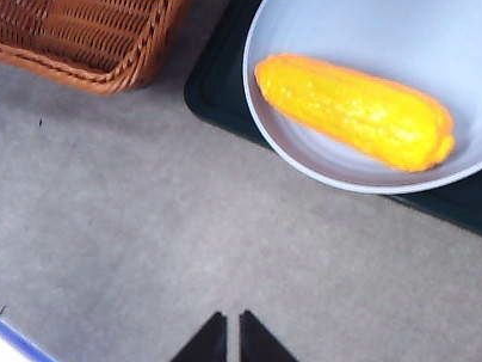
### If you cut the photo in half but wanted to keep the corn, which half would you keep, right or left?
right

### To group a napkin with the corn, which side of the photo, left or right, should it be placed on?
right

